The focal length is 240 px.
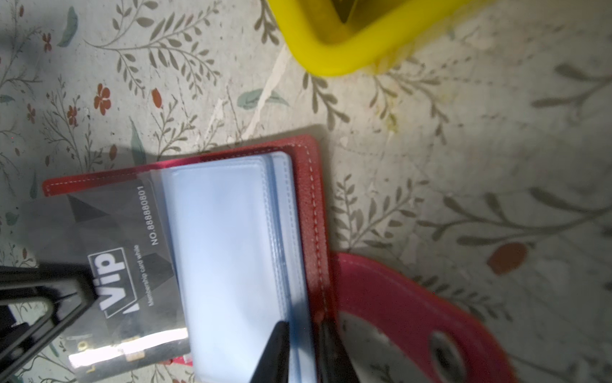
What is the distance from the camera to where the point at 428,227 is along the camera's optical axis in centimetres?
7.8

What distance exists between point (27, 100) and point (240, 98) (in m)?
0.198

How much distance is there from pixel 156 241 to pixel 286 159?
0.071 metres

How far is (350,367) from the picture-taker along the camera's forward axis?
0.068m

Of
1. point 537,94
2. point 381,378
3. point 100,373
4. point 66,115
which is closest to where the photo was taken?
point 537,94

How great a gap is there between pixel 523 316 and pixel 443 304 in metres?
0.021

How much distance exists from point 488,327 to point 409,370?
30mm

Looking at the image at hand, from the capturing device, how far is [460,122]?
0.236 ft

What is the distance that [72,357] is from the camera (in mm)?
109

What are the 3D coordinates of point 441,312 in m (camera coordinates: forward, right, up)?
(0.078, 0.044, -0.037)

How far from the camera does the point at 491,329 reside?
73 mm

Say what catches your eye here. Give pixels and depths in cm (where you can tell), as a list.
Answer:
- card holder [309,194]: 8.8 cm
- yellow tray [345,56]
- credit card [120,247]: 10.7 cm

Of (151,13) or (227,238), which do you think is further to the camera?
(151,13)

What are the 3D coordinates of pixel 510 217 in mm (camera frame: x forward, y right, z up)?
(69, 58, -7)

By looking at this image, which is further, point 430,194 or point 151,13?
point 151,13

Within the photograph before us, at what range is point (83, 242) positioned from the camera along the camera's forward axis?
0.105 m

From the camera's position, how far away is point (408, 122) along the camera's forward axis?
3.06 inches

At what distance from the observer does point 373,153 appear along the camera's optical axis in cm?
8.3
